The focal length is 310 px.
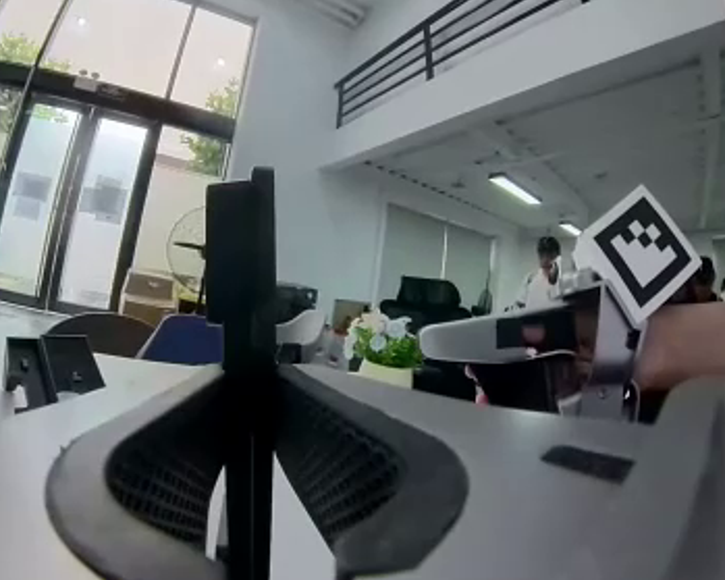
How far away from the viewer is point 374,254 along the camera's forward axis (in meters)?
4.494

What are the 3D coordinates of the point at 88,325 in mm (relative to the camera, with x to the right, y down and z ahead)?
(-1015, 200, 919)

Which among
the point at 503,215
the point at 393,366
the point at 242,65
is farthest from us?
the point at 503,215

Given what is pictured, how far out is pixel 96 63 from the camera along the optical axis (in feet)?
6.679

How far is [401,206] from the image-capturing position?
476.3 cm

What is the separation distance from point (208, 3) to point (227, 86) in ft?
4.507

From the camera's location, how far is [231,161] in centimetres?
310.1

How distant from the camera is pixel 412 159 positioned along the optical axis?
12.650 ft

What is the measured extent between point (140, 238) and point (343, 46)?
13.000ft

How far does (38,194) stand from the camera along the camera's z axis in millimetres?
1965

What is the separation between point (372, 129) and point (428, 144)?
689mm

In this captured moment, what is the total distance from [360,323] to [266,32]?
14.116ft

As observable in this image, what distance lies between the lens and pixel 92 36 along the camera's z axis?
1909 millimetres

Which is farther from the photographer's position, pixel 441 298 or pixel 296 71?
pixel 296 71

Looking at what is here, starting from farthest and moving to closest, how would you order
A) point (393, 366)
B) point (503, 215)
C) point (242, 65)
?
point (503, 215) > point (242, 65) > point (393, 366)

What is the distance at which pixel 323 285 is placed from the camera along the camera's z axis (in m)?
3.998

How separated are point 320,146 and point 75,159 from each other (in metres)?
3.013

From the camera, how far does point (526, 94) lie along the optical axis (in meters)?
1.990

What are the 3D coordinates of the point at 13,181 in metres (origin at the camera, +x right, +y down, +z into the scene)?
(-3.493, -0.927, 1.751)

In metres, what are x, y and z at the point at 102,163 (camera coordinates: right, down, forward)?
(-2.727, -1.280, 2.370)

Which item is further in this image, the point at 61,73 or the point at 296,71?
the point at 296,71

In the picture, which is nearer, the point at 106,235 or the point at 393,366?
the point at 393,366

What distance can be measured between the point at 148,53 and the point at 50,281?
3.017 m
